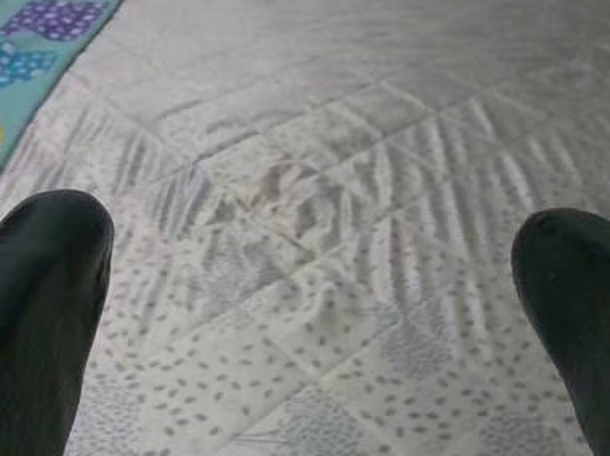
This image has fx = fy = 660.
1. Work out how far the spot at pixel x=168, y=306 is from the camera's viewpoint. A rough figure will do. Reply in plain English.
534mm, roughly.
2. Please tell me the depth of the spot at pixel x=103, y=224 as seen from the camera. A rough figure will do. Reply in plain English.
Depth: 98mm.
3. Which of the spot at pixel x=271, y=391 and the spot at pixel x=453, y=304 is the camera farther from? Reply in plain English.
The spot at pixel x=453, y=304 is more distant.
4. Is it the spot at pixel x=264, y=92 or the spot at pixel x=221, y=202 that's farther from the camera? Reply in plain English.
Looks like the spot at pixel x=264, y=92.
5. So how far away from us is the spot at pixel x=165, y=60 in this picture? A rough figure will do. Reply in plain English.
The depth is 841mm.
